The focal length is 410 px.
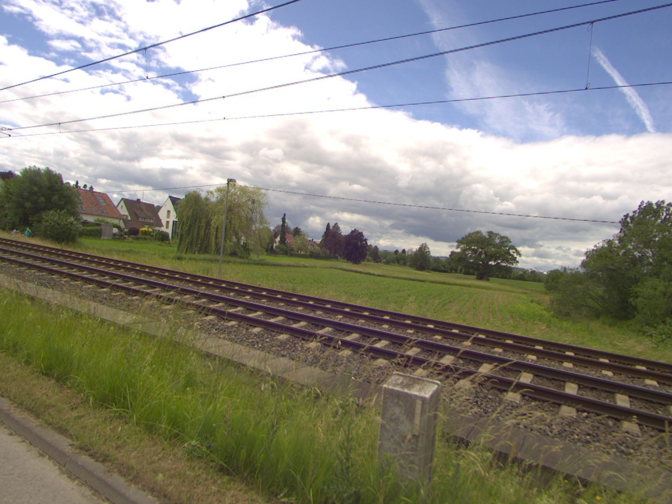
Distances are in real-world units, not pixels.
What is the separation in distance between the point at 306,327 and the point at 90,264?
1251cm

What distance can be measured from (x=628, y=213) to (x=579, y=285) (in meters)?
9.93

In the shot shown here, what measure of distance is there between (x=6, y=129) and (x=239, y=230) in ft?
145

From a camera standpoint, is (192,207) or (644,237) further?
(192,207)

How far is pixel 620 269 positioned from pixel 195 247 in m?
57.0

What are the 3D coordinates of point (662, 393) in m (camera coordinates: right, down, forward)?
(5.40, 2.26, 6.85)

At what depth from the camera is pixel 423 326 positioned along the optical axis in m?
11.2

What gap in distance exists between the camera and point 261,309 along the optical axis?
10091 mm

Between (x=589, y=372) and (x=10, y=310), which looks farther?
(x=589, y=372)

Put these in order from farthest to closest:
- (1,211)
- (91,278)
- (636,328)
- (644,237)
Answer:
(1,211)
(644,237)
(636,328)
(91,278)

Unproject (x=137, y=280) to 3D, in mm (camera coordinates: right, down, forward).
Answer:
(-6143, 848, 12739)

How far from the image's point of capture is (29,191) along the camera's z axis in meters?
41.3

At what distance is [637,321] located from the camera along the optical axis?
89.6ft

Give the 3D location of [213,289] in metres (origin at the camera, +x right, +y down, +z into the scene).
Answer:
(-4.03, 1.18, 13.51)

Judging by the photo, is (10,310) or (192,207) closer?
(10,310)

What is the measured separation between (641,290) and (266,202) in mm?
53868

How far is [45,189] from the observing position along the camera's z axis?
136 ft

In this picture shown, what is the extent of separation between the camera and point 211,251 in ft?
221

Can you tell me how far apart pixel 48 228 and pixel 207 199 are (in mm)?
31823

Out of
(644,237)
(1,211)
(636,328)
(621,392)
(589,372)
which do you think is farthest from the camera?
(1,211)

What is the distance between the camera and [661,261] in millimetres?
28614

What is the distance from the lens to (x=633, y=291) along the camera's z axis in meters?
29.2

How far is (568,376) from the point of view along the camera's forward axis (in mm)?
6746
